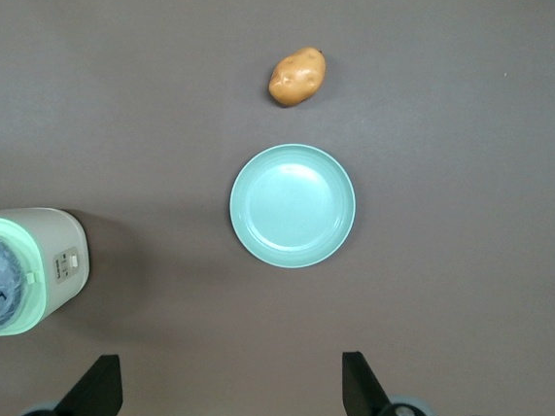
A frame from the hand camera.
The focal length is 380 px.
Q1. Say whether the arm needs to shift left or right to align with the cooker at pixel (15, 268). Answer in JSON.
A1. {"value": "left"}

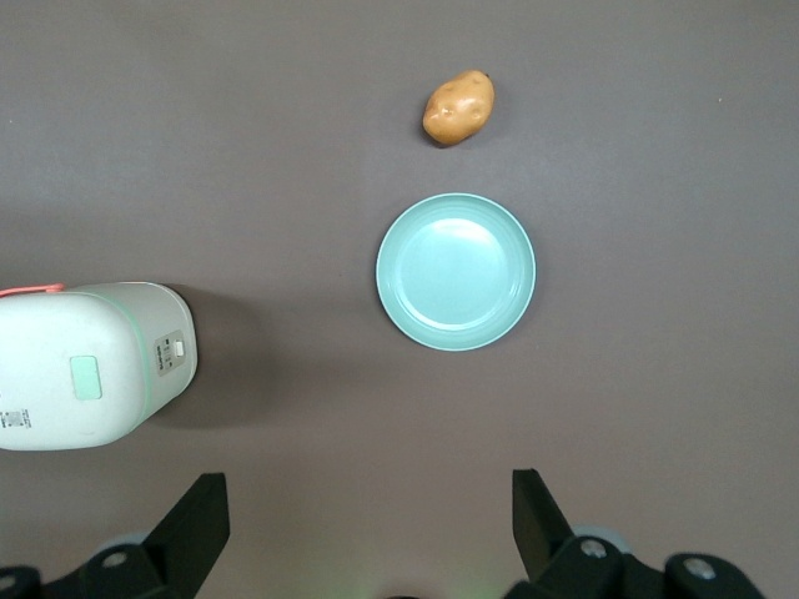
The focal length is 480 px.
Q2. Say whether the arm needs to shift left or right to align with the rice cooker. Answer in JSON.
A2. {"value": "left"}

